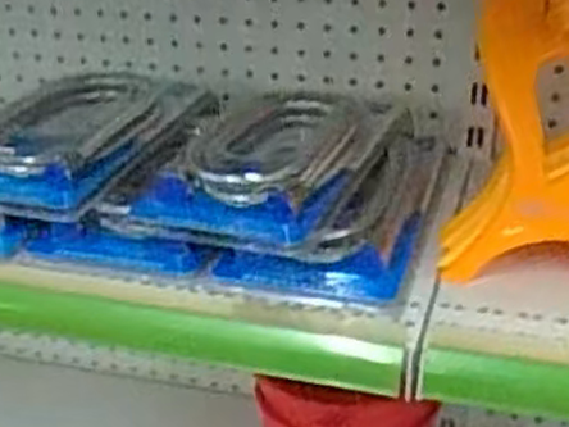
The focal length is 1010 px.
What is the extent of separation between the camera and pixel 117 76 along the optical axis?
102.4 centimetres

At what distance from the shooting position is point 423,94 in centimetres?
98.7

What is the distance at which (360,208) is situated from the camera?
0.778m

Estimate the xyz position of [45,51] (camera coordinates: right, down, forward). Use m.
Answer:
(-0.258, -0.174, 1.092)

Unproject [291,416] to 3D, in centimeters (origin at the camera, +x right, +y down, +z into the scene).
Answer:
(0.7, 19.0, 94.5)

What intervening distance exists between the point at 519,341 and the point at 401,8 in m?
0.410

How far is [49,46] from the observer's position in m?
1.088

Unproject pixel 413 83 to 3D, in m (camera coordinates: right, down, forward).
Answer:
(0.123, -0.123, 0.986)

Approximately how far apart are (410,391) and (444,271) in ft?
0.433

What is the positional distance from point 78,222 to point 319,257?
0.187 meters

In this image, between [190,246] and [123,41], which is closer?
[190,246]

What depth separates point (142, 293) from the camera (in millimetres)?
708

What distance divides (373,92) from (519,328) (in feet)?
1.243

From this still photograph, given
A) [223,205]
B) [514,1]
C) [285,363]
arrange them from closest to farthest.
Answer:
[285,363], [223,205], [514,1]

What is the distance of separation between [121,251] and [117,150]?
12.9cm

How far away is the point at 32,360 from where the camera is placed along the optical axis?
129.4 centimetres

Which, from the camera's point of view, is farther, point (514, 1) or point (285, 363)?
point (514, 1)

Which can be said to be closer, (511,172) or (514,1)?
(511,172)

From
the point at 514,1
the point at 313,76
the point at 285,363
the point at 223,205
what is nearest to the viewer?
the point at 285,363

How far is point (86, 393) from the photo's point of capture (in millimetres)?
1275

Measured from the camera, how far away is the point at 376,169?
34.22 inches

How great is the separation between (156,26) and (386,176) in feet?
1.061

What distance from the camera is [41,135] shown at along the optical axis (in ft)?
2.842
